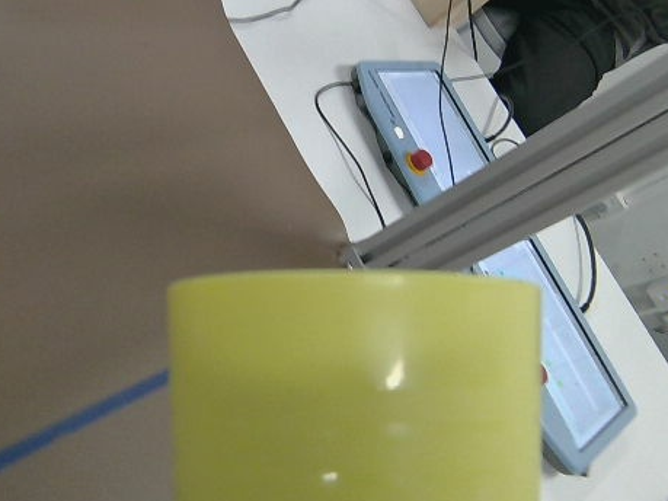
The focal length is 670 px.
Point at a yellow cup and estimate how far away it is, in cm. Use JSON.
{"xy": [350, 402], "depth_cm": 10.1}
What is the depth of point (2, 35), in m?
0.52
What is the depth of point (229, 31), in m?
0.69
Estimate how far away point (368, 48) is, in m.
1.04
